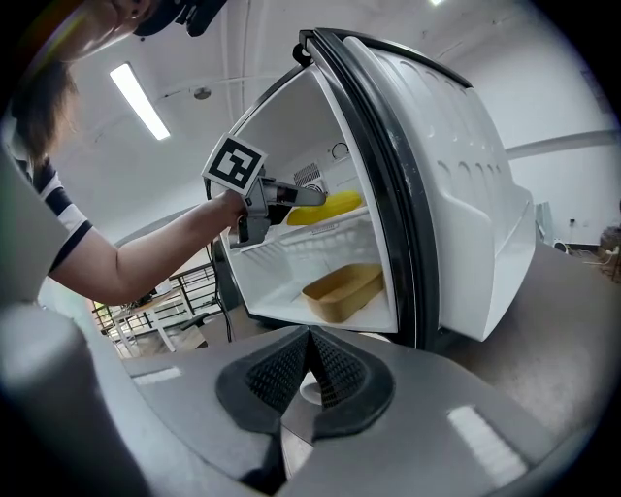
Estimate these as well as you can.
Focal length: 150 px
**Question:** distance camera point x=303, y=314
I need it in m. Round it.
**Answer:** Close to 0.30 m.

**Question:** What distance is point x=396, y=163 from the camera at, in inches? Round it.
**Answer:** It's 4 in away.

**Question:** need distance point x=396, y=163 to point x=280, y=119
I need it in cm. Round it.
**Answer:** Around 28 cm, point to point.

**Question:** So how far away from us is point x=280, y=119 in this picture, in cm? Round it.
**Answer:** Somewhere near 24 cm.

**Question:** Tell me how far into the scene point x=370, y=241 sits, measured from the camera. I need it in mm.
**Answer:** I'd say 375 mm.

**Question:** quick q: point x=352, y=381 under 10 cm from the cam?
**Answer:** yes

